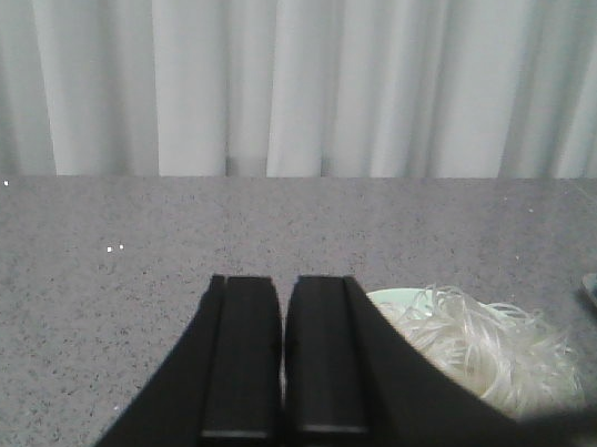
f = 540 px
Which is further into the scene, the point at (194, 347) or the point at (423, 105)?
The point at (423, 105).
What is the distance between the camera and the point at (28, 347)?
42.7 cm.
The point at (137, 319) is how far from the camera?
46.0 cm.
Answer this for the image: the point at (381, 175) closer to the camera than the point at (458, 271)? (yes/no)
No.
